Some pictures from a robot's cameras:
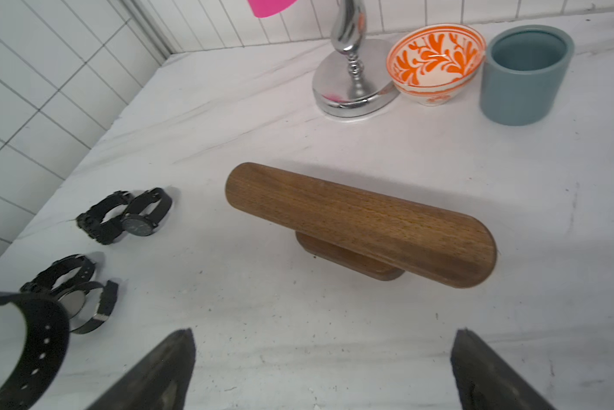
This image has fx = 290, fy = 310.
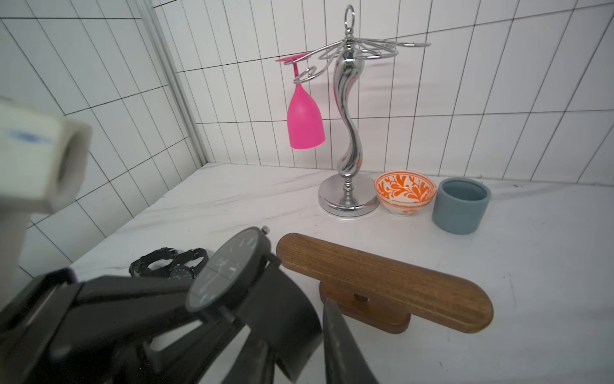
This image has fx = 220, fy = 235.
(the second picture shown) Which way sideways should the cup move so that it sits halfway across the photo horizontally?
left
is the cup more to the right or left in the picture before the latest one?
right
